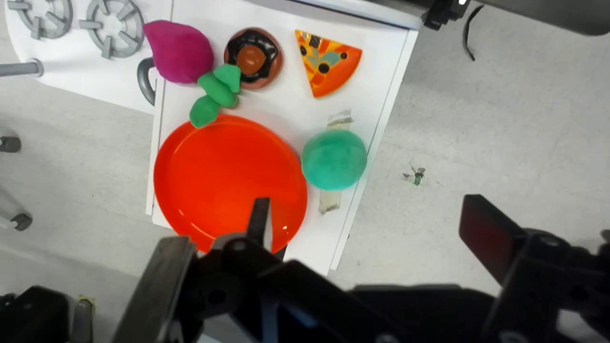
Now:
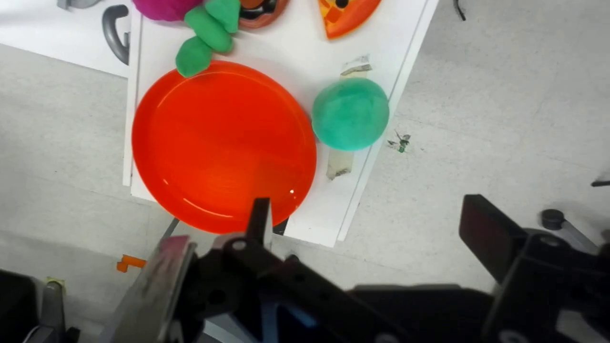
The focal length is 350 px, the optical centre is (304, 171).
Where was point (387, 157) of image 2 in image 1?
[402, 190]
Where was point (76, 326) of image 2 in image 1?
[102, 342]
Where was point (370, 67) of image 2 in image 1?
[351, 120]
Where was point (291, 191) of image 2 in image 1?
[285, 226]
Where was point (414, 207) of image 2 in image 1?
[430, 240]
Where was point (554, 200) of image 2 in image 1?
[579, 237]
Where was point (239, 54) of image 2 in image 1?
[243, 108]
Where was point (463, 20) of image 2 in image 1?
[473, 60]
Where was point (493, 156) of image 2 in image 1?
[510, 191]
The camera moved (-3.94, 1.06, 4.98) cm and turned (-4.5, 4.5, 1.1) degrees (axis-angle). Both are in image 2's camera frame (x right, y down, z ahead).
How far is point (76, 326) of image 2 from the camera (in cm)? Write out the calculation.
In image 1: (102, 342)
Lens distortion: small
Without the rotation = (102, 342) rotated by (4.5, -4.5, -1.1) degrees = (75, 321)
Shift in y = 321 - 326 = -5 px, too small to triangulate
Depth by eye ≈ 178.8 cm
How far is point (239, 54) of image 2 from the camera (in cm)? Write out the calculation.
In image 1: (243, 108)
Lens distortion: small
Without the rotation = (243, 108) rotated by (4.5, -4.5, -1.1) degrees = (211, 79)
Shift in x = 211 - 239 = -28 px
Pixels from centre = 211 - 304 = -93 px
Depth = (focal length · move right - pixels from centre · move ahead) / shift = (350 · (-3.94) - (-93) · 4.98) / (-28) = (-1379 - (-463.14)) / (-28) = -915.86 / (-28) = 32.7 cm
